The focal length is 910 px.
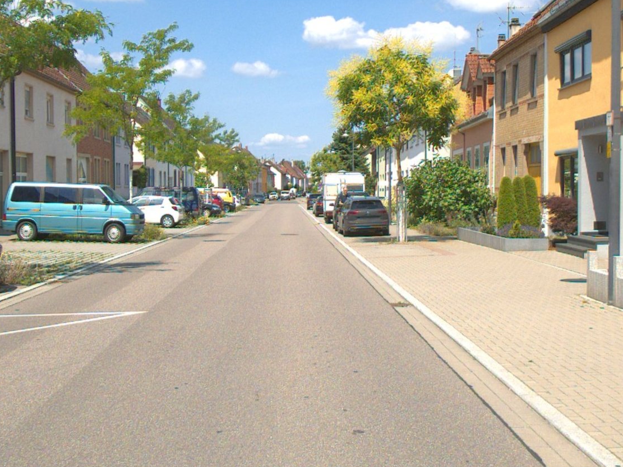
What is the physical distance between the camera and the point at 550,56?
29.1 m

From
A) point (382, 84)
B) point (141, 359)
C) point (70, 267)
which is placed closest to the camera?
point (141, 359)

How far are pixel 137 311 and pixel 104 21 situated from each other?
7836 mm

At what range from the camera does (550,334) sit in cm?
1000

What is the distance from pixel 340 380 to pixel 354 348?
174 centimetres

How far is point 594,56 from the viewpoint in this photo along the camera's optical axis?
24.6m

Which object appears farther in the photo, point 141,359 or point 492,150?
point 492,150

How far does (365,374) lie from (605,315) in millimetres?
4452

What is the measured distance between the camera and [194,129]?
4904 cm

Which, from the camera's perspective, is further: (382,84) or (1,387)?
(382,84)

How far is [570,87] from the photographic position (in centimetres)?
2710

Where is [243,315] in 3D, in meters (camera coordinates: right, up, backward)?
(-0.90, -1.03, -12.00)

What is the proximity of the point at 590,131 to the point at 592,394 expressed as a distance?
51.7ft

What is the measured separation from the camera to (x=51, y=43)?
17.6 meters

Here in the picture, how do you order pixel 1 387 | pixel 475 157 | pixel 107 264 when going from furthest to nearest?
pixel 475 157
pixel 107 264
pixel 1 387

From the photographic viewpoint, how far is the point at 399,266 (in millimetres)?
19622

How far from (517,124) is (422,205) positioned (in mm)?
6813

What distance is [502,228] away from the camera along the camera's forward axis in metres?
27.3

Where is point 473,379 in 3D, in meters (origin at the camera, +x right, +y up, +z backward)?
(1.41, -1.22, -7.97)

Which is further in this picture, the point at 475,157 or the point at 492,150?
the point at 475,157

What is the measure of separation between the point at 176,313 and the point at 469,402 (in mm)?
6035

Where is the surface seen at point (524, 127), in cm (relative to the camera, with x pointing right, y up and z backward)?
(769, 366, -3273)

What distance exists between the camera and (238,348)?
9455 mm
